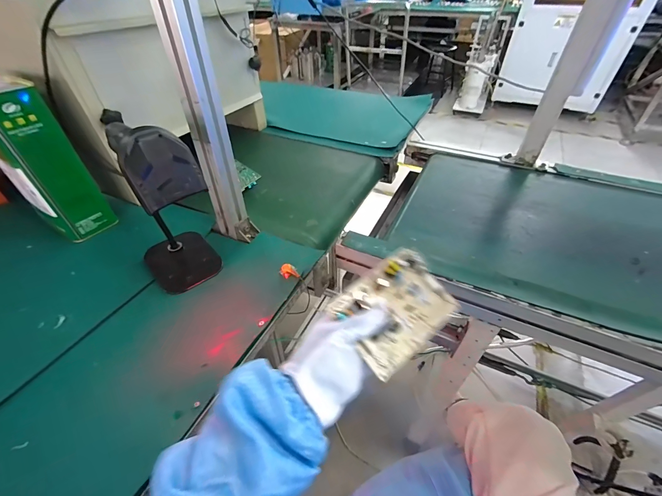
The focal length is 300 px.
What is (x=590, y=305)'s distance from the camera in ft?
1.36

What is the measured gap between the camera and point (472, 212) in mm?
608

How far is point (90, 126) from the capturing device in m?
0.55

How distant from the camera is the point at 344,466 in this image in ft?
3.19

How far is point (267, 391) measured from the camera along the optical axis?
262mm

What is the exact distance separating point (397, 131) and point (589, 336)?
64.3 centimetres

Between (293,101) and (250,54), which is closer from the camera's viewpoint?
(250,54)

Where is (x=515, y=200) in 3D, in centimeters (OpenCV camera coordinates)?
(39.9, -10.3, 65.0)

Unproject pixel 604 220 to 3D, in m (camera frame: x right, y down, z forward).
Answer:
(0.513, -0.051, 0.564)

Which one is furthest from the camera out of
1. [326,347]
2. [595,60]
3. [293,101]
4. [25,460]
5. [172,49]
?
[293,101]

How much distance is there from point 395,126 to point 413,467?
0.79m

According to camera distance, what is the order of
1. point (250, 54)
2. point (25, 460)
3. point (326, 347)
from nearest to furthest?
point (326, 347), point (25, 460), point (250, 54)

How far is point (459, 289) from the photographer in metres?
0.46

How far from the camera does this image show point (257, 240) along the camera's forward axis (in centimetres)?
56.8

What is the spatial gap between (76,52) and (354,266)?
1.910 feet

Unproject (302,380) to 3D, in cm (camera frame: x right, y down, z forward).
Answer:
(-2.6, 12.1, 27.5)

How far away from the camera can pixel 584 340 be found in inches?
16.36

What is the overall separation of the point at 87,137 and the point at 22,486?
0.54m

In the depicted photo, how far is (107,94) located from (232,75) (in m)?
0.34

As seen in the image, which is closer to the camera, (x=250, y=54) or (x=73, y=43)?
(x=73, y=43)

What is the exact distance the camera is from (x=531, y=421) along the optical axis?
529mm

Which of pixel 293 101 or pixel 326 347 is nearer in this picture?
pixel 326 347

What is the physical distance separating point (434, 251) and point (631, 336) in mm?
271
